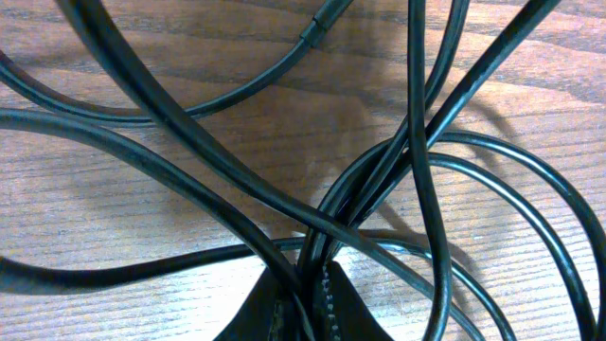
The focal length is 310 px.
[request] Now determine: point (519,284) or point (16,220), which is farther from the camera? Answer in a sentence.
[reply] The more distant is point (519,284).
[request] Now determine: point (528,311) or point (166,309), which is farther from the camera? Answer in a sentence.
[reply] The more distant is point (528,311).
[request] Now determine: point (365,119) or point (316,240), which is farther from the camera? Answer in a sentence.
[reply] The more distant is point (365,119).
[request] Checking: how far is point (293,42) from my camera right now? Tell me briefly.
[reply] 11.0cm from the camera.
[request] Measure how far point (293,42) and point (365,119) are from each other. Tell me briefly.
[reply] Roughly 3.9cm in a straight line.
